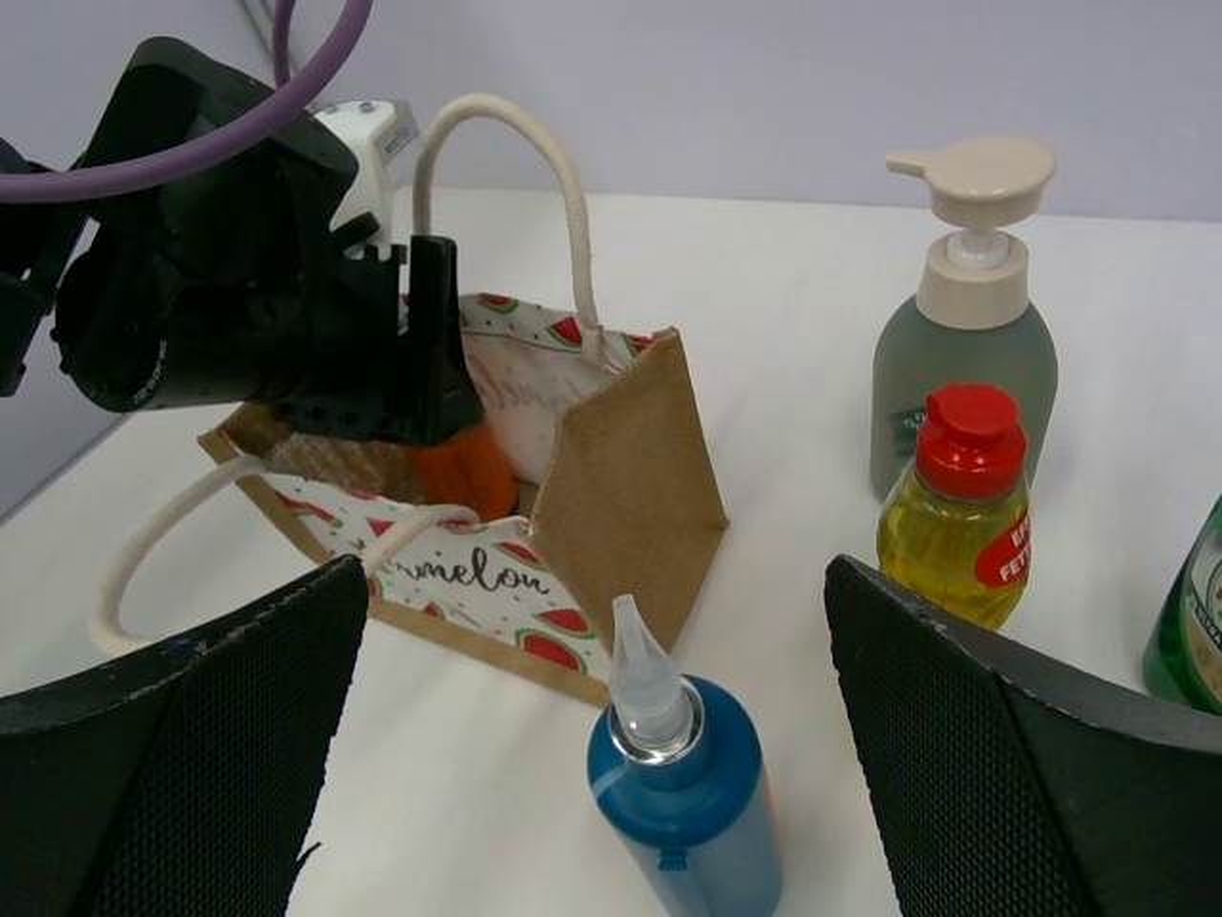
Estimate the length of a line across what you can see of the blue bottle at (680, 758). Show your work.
Physical size ≈ 5.5 cm
Edge pixels: (586, 774), (759, 746)
Size in the image = √((759 − 586)² + (774 − 746)²) = 175 px
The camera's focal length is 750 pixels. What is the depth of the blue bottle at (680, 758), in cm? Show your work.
Distance from the camera = focal length × physical size / size in the image = 750 × 5.5 / 175 = 23.6 cm
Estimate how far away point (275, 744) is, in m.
0.11
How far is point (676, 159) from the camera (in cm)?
72.6
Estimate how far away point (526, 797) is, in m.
0.37
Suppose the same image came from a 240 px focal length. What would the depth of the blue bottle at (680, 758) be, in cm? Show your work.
Distance from the camera = focal length × physical size / size in the image = 240 × 5.5 / 175 = 7.5 cm
